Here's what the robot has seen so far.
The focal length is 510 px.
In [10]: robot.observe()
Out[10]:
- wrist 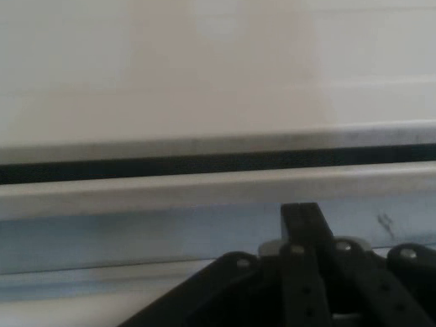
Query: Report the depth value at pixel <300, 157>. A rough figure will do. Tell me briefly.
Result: Looks like 20 cm.
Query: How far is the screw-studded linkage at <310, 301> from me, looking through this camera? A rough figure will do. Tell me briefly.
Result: Around 11 cm.
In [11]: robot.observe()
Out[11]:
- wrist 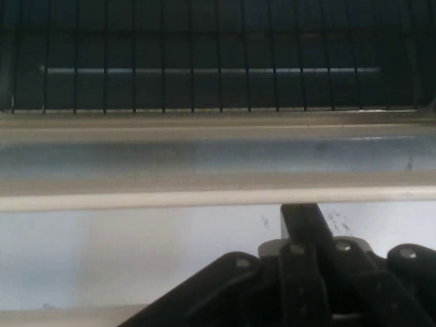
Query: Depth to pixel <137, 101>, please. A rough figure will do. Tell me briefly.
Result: Close to 44 cm.
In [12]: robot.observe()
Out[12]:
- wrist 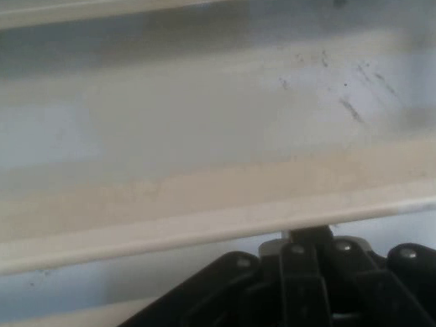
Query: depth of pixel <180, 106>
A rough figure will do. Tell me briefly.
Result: I'd estimate 37 cm.
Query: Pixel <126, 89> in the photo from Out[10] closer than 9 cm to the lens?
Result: no
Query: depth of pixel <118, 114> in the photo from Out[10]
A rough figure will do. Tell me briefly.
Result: It's roughly 19 cm from the lens.
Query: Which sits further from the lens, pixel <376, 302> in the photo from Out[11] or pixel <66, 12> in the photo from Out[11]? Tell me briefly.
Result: Pixel <66, 12> in the photo from Out[11] is the more distant one.
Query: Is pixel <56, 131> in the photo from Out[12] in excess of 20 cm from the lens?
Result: yes
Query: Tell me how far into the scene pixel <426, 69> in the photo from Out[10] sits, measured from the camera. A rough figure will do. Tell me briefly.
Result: Somewhere near 20 cm.
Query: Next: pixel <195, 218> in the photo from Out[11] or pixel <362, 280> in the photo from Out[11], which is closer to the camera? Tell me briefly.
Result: Pixel <362, 280> in the photo from Out[11] is nearer the lens.
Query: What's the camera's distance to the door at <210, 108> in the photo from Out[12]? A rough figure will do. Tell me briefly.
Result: The door at <210, 108> in the photo from Out[12] sits about 37 cm away.
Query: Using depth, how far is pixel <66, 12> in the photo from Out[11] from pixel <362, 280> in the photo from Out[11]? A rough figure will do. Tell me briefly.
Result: Estimated: 41 cm.
